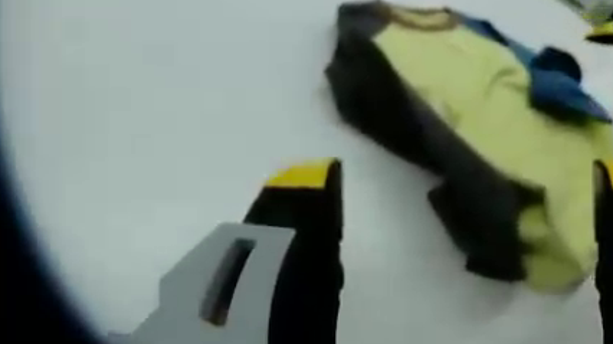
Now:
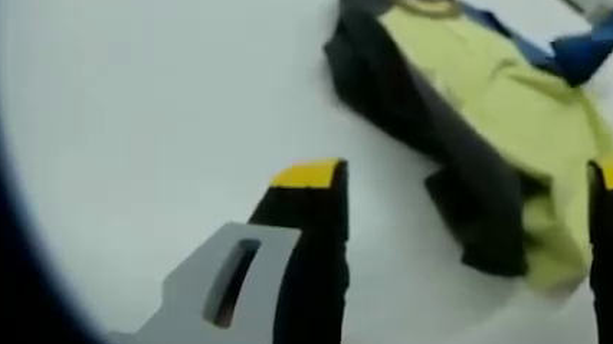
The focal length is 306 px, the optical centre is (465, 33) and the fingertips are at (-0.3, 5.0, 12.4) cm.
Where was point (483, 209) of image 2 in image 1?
[482, 220]
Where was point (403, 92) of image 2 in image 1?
[401, 109]
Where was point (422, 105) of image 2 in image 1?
[420, 121]
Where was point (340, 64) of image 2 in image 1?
[340, 85]
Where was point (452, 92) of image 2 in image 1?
[449, 106]
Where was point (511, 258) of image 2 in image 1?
[510, 264]
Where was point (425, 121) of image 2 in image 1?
[424, 137]
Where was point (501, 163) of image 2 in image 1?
[497, 175]
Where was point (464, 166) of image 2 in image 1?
[462, 179]
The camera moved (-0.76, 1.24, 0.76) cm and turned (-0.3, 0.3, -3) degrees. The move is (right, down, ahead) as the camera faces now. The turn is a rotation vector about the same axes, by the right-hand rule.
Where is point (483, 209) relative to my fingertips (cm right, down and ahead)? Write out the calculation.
Same point in image 1: (482, 220)
Lens distortion: too large to triangulate
Depth ≈ 15.3 cm
Right of the camera ≈ 1.1 cm
Down from the camera ≈ 10.0 cm
From the fingertips = (right, down, depth) - fingertips = (1.1, 10.0, 15.3) - (-0.3, 5.0, 12.4) = (1.4, 5.0, 2.9) cm
If I closed now, would that point be between the fingertips? no
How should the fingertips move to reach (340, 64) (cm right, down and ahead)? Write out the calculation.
Same point in image 1: (340, 85)
Lens distortion: too large to triangulate
Depth ≈ 22.2 cm
Right of the camera ≈ -9.7 cm
Down from the camera ≈ 2.3 cm
From the fingertips = (right, down, depth) - fingertips = (-9.7, 2.3, 22.2) - (-0.3, 5.0, 12.4) = (-9.4, -2.7, 9.8) cm
If I closed now, would that point be between the fingertips? no
